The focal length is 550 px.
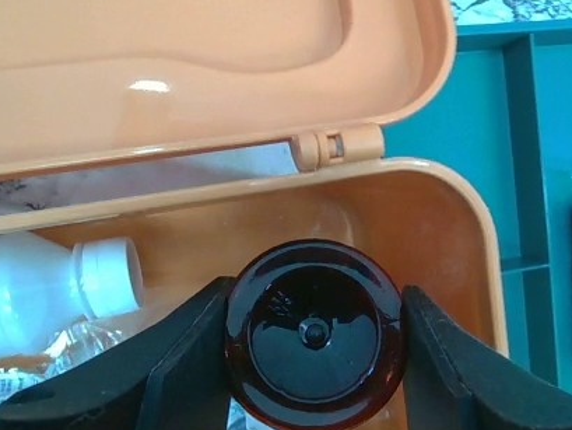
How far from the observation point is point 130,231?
9.36 inches

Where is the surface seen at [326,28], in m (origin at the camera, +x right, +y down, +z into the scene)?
(0.012, -0.053, 0.156)

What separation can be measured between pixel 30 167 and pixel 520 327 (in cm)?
23.1

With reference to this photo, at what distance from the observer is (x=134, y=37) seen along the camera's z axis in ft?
0.504

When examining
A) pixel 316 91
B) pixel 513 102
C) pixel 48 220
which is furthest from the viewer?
pixel 513 102

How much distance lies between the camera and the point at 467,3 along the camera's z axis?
0.255 m

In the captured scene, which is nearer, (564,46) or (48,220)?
(48,220)

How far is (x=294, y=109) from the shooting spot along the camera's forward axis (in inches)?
5.42

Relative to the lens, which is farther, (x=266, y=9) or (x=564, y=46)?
(x=564, y=46)

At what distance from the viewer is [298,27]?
0.157 metres

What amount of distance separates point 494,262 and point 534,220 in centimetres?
13.7

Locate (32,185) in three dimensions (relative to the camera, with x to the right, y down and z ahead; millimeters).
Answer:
(-104, -12, 237)

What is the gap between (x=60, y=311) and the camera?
0.649ft

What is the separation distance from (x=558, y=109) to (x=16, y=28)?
0.762ft

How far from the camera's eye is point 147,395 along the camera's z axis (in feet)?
0.212

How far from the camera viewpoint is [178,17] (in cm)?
15.6

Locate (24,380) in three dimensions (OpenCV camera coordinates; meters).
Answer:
(-0.101, 0.064, 0.221)

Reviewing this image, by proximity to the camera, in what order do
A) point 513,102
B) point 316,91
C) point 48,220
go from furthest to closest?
point 513,102, point 316,91, point 48,220

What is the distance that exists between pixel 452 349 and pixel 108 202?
0.077m

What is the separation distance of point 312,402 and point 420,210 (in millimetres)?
83

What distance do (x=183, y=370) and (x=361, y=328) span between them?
1.68 inches

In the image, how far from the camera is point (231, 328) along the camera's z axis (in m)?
0.122

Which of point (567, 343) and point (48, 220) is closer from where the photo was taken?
point (48, 220)
